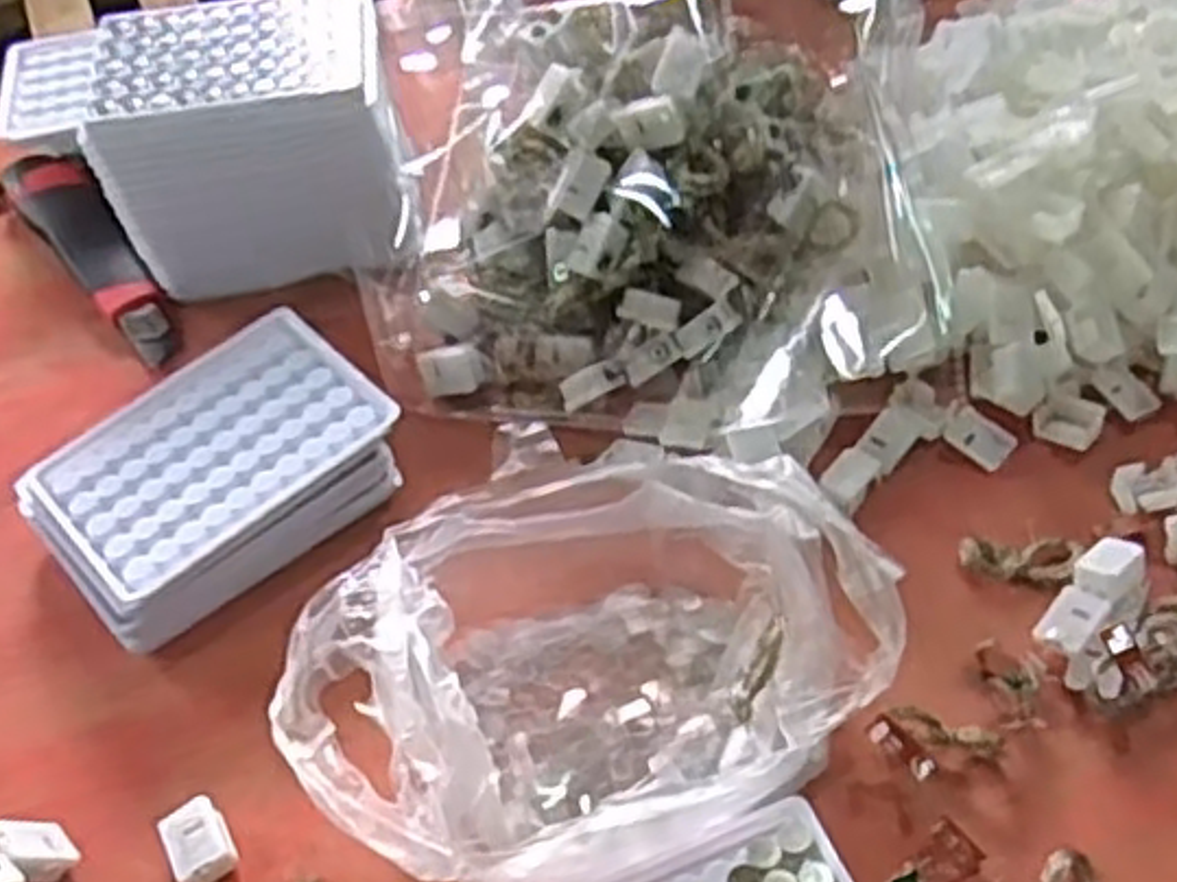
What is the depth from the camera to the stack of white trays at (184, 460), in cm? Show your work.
Edge pixels: (72, 584), (378, 385)
True span across the view: about 15.2 cm
Span in the image = sqrt((378 - 72)^2 + (584 - 385)^2) = 365 px
Focal length: about 1280 px
Depth = focal length * true span / span in the image = 1280 * 15.2 / 365 = 53.3 cm
